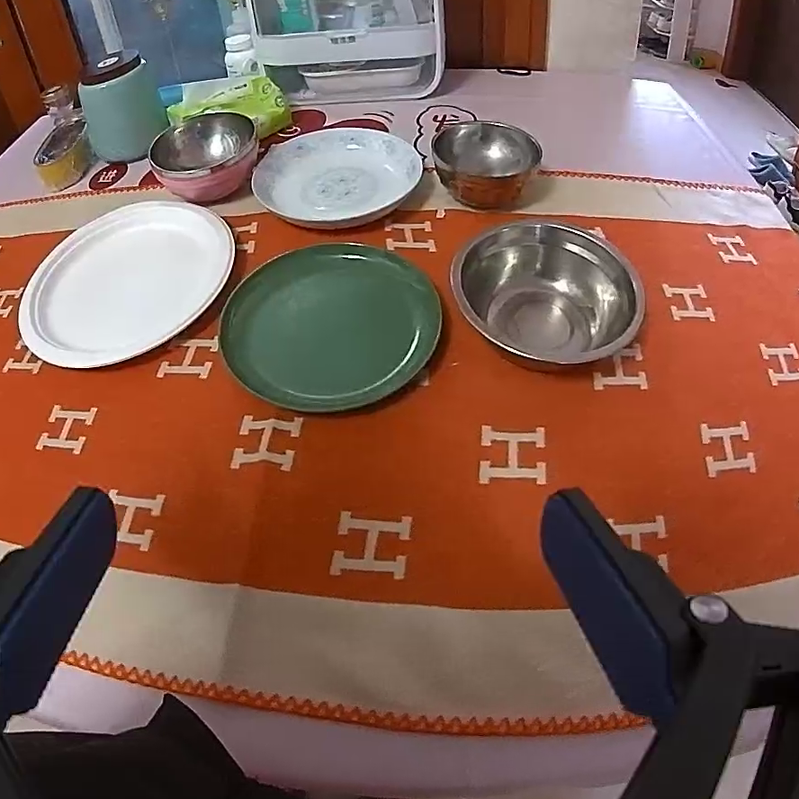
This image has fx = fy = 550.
Where in the image do you see the patterned white plate, and how far from the camera (in mm)?
column 336, row 176, 584 millimeters
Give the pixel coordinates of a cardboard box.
No cardboard box in view, so I can't say.
Give a pixel on the green plate, and its distance along the optical axis in mm.
column 332, row 327, 442 millimeters
